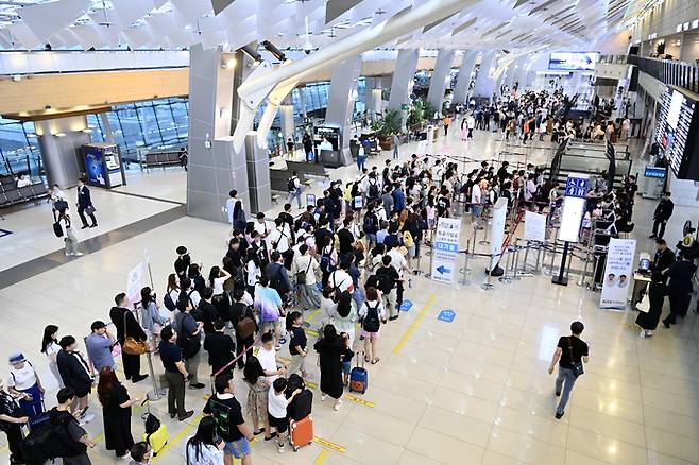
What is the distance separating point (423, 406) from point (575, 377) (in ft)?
6.81

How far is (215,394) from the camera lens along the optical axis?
517 cm

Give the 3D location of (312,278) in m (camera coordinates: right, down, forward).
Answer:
(-0.67, 0.85, 8.87)

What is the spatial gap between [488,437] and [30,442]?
5.21 m

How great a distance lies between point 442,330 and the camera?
8.73 metres

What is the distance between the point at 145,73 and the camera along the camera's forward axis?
20.9m

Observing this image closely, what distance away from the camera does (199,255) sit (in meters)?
12.3

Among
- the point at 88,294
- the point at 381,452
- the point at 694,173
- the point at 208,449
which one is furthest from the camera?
the point at 88,294

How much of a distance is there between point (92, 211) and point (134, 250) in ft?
8.75

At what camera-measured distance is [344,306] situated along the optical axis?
6.70 meters

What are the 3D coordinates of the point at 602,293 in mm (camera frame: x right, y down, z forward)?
(4928, 1188, 9391)

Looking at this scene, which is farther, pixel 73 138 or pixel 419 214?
pixel 73 138

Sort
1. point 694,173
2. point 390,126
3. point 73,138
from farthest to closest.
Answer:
point 390,126 > point 73,138 > point 694,173

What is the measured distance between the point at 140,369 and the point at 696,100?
1026 centimetres

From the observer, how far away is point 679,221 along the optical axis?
14305mm

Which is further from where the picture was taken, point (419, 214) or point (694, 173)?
point (419, 214)

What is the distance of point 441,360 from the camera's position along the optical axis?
7.88 meters

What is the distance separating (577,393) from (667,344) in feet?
8.16

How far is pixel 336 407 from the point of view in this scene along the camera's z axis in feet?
22.2

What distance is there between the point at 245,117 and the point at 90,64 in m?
9.27

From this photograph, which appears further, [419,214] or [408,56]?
[408,56]

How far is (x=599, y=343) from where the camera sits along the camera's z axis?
836 cm

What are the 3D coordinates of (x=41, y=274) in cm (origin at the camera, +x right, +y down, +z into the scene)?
(-729, 99, 1145)
